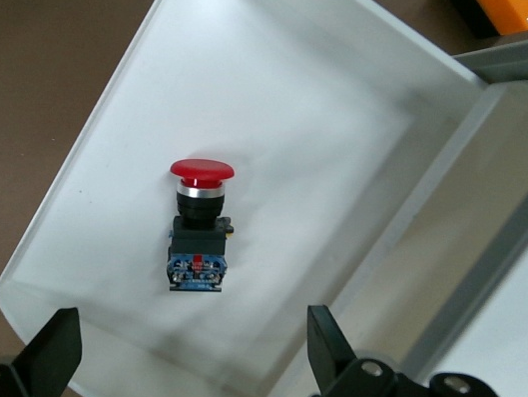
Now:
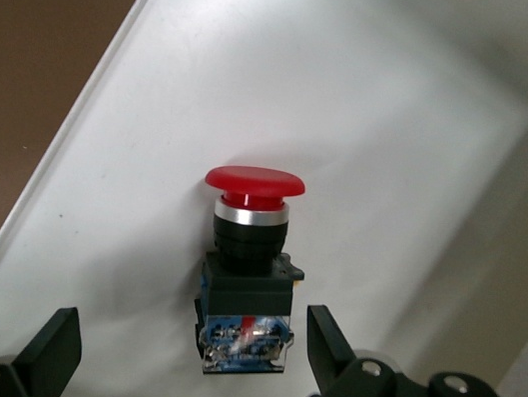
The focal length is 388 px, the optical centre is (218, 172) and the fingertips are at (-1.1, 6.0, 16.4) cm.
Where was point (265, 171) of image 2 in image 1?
[211, 162]
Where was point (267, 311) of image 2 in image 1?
[210, 252]
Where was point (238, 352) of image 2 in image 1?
[191, 277]
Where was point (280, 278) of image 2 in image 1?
[219, 231]
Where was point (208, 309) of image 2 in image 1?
[171, 250]
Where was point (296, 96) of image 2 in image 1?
[236, 111]
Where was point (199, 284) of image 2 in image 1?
[167, 235]
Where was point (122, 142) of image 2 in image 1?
[119, 143]
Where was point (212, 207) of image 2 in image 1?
[176, 186]
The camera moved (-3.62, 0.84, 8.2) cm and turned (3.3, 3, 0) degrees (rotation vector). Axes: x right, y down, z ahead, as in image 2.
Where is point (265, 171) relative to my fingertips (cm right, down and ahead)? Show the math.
In image 1: (211, 162)
Lens distortion: small
Without the rotation = (211, 162) rotated by (-3.3, -3, 0) degrees = (191, 184)
Disparity in x = 191 - 265 = -74 px
Pixels from centre = 191 - 218 = -27 px
Depth = (focal length * move right - pixels from centre * move ahead) / disparity = (388 * (-3.62) - (-27) * 8.2) / (-74) = (-1404.56 - (-221.4)) / (-74) = -1183.16 / (-74) = 16.0 cm
Right of the camera = (x - centre x) * depth / focal length = (265 - 218) * 16.0 / 388 = 1.9 cm
Down from the camera = (y - centre y) * depth / focal length = (171 - 172) * 16.0 / 388 = 0.0 cm
From the fingertips = (right, down, depth) - fingertips = (1.9, 0.0, 16.0) - (-1.1, 6.0, 16.4) = (3.0, -6.0, -0.4) cm
Is that point where the fingertips would close? no
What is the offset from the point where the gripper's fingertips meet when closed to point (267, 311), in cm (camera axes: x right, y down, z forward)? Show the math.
In image 1: (210, 252)
Lens distortion: small
Without the rotation = (210, 252) rotated by (-3.3, -3, 0) degrees = (189, 276)
Disparity in x = 189 - 267 = -78 px
Pixels from centre = 189 - 218 = -29 px
Depth = (focal length * move right - pixels from centre * move ahead) / disparity = (388 * (-3.62) - (-29) * 8.2) / (-78) = (-1404.56 - (-237.8)) / (-78) = -1166.76 / (-78) = 15.0 cm
Right of the camera = (x - centre x) * depth / focal length = (267 - 218) * 15.0 / 388 = 1.9 cm
Down from the camera = (y - centre y) * depth / focal length = (311 - 172) * 15.0 / 388 = 5.4 cm
From the fingertips = (right, down, depth) - fingertips = (1.9, 5.4, 15.0) - (-1.1, 6.0, 16.4) = (3.0, -0.6, -1.4) cm
Is that point where the fingertips would close? maybe
